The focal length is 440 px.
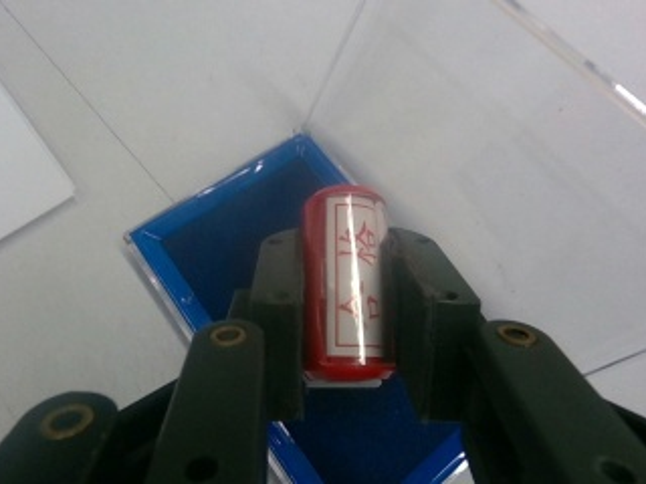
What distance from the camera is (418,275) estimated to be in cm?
8.1

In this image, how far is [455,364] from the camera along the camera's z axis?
0.075 meters

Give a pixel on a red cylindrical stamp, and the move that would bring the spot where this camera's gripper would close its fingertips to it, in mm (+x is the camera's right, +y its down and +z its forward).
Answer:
[344, 281], offset (0, 2, -23)

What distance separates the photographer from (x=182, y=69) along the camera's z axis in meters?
0.214

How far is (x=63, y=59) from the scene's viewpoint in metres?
0.210

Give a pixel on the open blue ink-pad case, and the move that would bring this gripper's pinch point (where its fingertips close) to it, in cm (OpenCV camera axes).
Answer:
(212, 228), offset (-4.6, -1.1, 5.3)

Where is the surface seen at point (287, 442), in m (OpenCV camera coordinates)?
(-0.011, 0.064, 0.139)

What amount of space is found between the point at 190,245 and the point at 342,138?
0.291ft

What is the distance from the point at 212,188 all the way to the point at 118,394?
83 millimetres

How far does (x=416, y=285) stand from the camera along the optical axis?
0.080 meters

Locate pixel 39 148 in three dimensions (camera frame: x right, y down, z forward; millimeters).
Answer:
(-125, -41, 188)

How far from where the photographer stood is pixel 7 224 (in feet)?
0.565

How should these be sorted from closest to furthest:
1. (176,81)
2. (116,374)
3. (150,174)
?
(116,374), (150,174), (176,81)

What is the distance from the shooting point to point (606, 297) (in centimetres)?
18.8

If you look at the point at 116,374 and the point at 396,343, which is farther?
the point at 116,374

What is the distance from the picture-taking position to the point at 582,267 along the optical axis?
19.2cm

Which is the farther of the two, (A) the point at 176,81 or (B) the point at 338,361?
(A) the point at 176,81

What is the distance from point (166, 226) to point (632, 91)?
9.69 inches

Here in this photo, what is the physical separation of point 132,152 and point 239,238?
72mm
